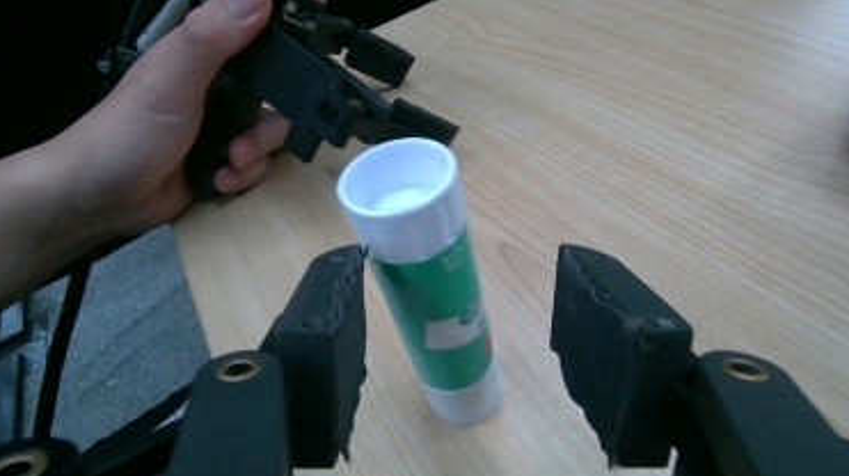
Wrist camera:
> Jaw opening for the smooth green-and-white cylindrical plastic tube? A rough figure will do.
1 inch
